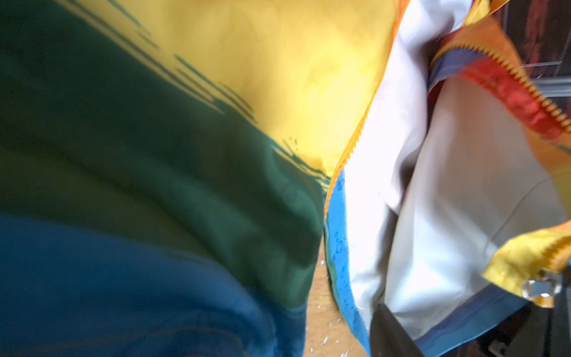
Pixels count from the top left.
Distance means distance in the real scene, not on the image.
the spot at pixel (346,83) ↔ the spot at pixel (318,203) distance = 0.052 metres.
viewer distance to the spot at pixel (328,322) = 0.155 metres.
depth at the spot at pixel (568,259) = 0.115 metres.
